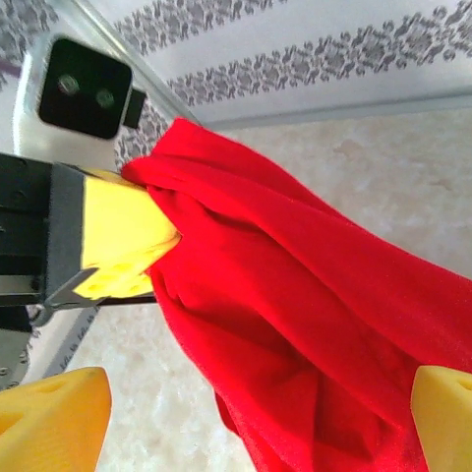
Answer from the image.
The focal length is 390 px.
the red cloth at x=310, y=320 side-to-side offset from the jaws (centimetres; positive means right) = +1.8
the red cloth depth along approach from the gripper tips (centimetres) = 4.2
